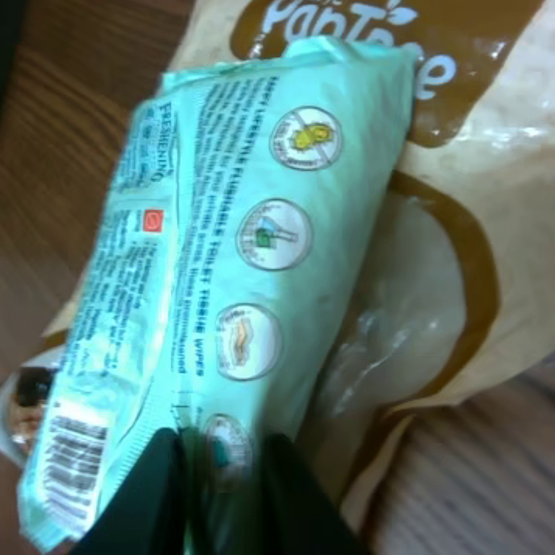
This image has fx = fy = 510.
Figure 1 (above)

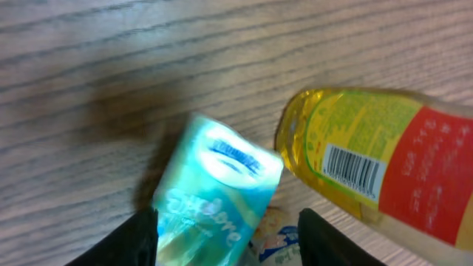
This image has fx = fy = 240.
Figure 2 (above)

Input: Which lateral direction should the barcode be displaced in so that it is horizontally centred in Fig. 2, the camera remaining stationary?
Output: left
